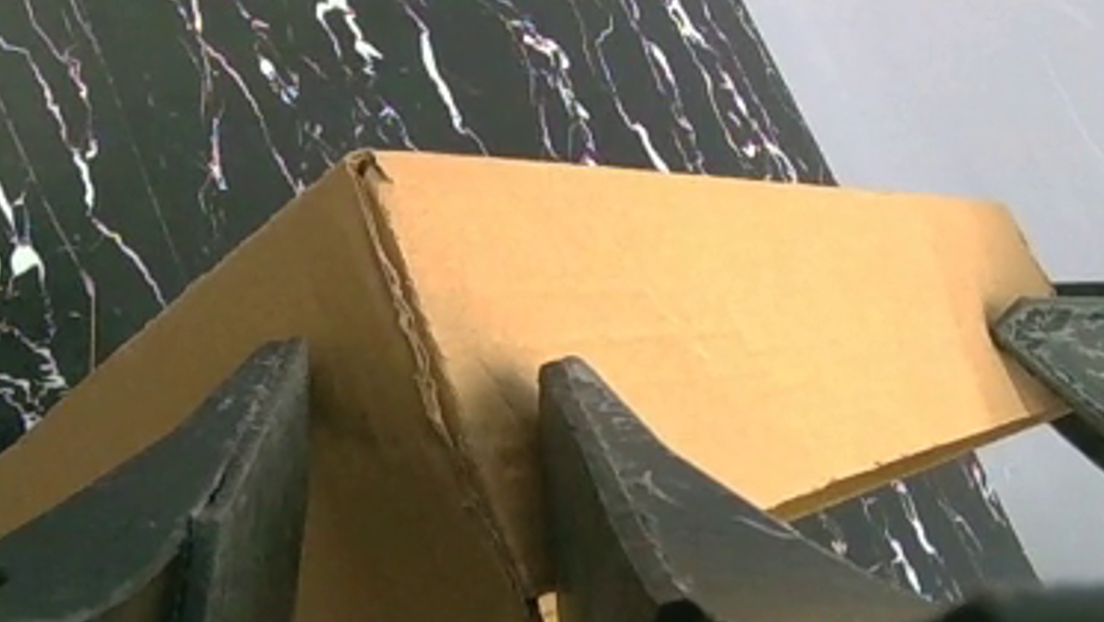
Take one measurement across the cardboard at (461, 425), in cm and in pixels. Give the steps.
True size ≈ 5.9 cm
Edge pixels: (354, 159), (535, 607)
Size in the image = sqrt((535 - 354)^2 + (607 - 159)^2) = 483 px
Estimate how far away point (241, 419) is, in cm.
10.9
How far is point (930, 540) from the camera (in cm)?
61.5
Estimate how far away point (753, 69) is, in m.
0.722
